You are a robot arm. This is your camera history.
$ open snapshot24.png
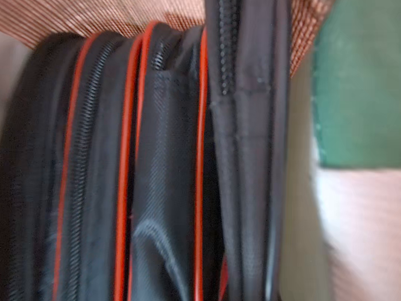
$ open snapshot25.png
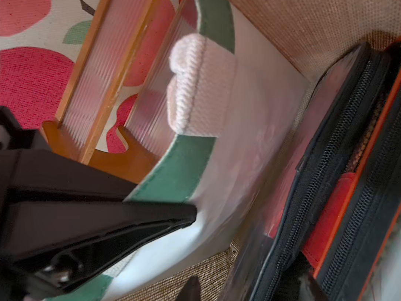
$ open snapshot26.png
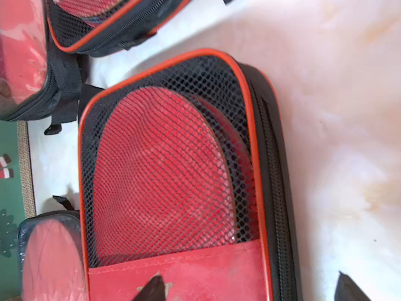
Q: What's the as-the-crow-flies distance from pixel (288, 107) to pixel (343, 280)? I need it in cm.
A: It comes to 8.4 cm.
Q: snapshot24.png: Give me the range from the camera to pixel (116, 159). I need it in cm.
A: 9.5 cm, roughly.
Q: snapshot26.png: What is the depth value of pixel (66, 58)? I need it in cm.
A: I'd estimate 25.3 cm.
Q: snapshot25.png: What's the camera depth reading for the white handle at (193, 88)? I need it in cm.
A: Close to 10.5 cm.
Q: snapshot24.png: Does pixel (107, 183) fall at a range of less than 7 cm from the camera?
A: No.
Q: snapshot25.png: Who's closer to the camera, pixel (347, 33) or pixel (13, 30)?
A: Pixel (347, 33) is in front.
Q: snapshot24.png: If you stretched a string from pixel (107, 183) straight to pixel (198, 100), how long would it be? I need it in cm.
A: roughly 4.3 cm
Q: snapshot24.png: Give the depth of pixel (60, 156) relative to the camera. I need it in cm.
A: Estimated at 10.6 cm.
